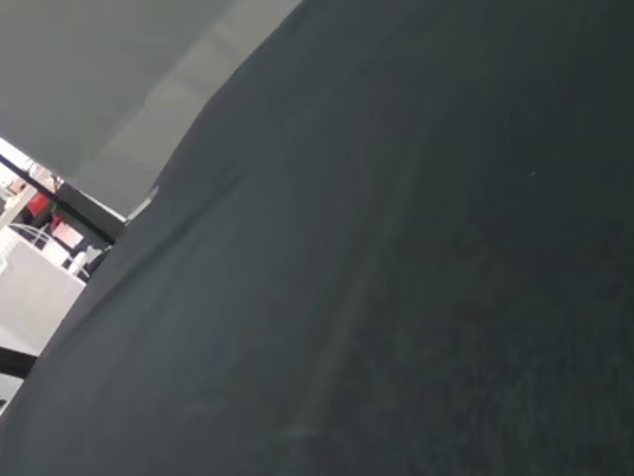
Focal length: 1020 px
How far apart are pixel (138,175) and pixel (162,118) in real space, point to point, in centimetres?
25.1
Say the depth of pixel (138,175). Report lengths in centimetres.
238.2
Please verify whether the lens is less than 20 cm from pixel (397,135). True or false?
false
